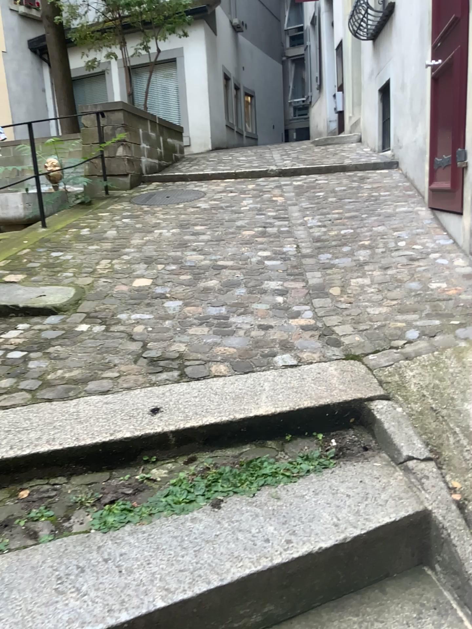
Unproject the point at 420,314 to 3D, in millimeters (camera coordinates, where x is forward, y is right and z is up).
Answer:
(2293, 815, -30)

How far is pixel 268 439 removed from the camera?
1.71m

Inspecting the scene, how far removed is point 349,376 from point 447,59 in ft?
7.76

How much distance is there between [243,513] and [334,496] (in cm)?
26

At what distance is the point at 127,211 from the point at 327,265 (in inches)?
85.7

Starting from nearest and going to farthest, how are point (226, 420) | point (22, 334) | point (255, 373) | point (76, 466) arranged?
1. point (76, 466)
2. point (226, 420)
3. point (255, 373)
4. point (22, 334)

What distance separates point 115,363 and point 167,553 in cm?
96

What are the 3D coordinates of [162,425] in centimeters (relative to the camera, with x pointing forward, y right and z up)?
(165, -23, -37)

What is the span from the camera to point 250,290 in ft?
9.10

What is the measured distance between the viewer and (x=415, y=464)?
1.49m

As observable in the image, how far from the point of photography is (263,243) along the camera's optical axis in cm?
347

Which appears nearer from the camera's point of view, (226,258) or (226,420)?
(226,420)

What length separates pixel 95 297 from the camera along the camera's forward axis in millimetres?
2811

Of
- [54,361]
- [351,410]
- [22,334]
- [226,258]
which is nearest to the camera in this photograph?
[351,410]

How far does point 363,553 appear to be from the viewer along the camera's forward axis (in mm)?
1308

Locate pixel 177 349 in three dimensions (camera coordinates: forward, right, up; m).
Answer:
(2.18, -0.24, -0.17)

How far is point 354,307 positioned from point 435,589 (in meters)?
1.37

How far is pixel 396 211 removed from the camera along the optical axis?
385cm

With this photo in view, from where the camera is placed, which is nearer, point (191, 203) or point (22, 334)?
point (22, 334)

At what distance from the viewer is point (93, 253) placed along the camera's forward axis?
349 cm

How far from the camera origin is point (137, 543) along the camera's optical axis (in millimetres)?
1254

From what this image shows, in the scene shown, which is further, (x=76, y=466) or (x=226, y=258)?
(x=226, y=258)

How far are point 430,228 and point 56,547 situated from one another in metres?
2.93
